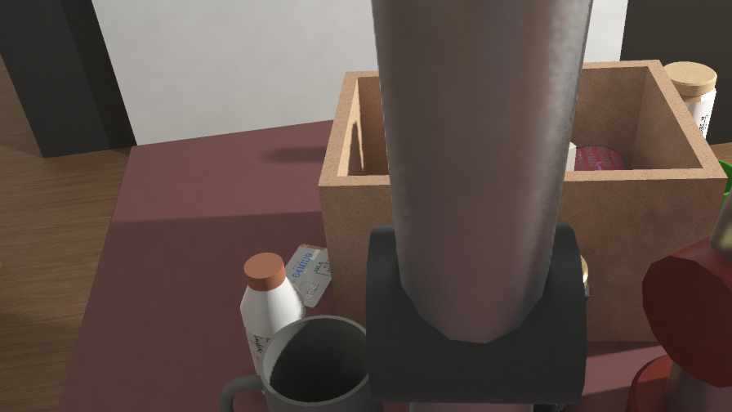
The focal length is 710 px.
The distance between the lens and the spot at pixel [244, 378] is 49.4 centimetres.
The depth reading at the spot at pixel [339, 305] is 61.9 centimetres.
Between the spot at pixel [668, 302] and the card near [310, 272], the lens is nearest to the spot at pixel [668, 302].
